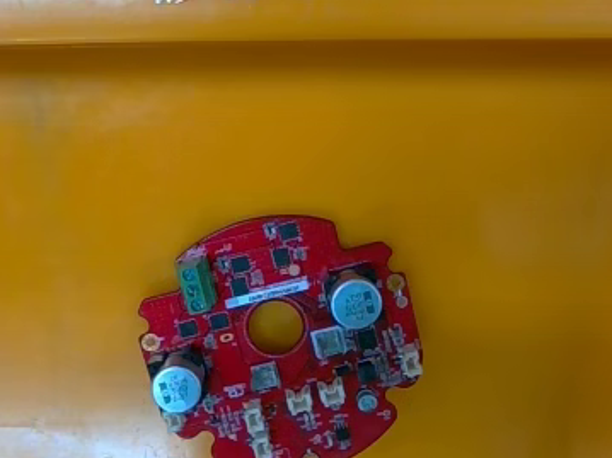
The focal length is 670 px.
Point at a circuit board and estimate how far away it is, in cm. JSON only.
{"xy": [360, 331], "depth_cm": 22.2}
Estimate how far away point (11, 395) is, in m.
0.240
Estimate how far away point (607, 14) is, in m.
0.140
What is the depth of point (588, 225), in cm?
22.2
